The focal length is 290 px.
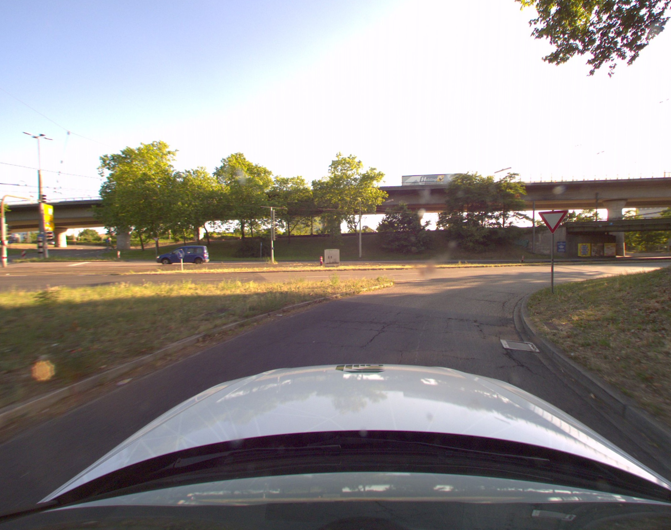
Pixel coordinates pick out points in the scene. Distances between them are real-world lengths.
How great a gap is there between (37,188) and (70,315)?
42.9 m

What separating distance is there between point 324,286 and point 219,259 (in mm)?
36782

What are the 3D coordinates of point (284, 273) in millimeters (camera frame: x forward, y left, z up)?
(19257, 3265, -556)

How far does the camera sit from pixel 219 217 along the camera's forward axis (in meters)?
55.1

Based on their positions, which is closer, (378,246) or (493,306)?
(493,306)

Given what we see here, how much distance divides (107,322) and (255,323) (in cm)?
265

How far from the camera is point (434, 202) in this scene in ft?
210

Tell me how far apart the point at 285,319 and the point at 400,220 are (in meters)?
47.4

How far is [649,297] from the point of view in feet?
19.5

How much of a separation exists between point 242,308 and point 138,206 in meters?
46.5

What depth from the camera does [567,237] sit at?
169 ft

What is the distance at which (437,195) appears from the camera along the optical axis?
63.6 meters

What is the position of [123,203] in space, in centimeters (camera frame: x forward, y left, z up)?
(4118, 2841, 830)

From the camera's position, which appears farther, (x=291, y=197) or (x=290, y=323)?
(x=291, y=197)

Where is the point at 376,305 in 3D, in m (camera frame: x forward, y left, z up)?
(8.58, -1.25, -1.17)

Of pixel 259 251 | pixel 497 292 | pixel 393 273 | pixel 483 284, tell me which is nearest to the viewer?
pixel 497 292

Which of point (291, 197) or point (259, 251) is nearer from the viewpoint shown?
point (259, 251)

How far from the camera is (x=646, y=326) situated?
15.5ft

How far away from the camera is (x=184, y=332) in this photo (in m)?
5.29

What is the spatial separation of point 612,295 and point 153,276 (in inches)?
793

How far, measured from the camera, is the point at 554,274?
2031 centimetres

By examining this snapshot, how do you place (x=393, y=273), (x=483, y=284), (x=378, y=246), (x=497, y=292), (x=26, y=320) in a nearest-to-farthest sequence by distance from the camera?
1. (x=26, y=320)
2. (x=497, y=292)
3. (x=483, y=284)
4. (x=393, y=273)
5. (x=378, y=246)

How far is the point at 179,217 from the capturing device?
40807 millimetres
